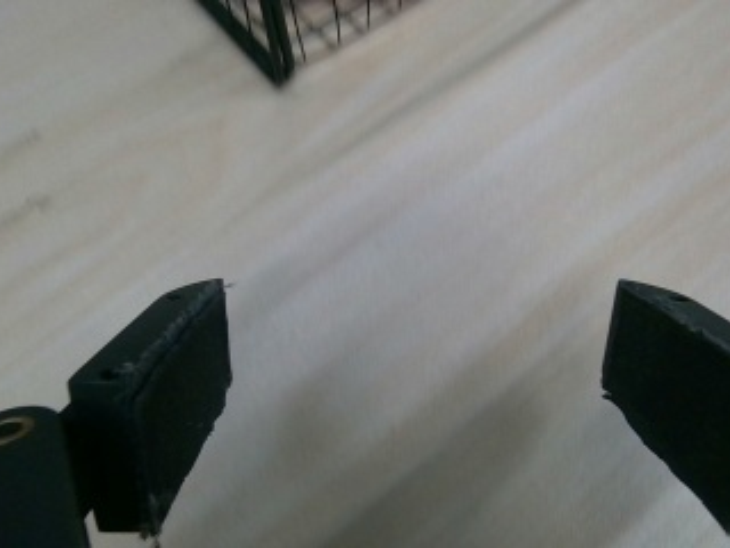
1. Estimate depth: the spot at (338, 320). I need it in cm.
13.4 cm
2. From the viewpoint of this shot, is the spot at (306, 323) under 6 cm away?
No
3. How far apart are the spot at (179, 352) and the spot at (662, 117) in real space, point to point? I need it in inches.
6.1 in
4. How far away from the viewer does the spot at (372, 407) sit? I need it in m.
0.125 m
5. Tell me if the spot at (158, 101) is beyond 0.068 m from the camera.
Yes
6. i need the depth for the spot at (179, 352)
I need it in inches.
2.9 in
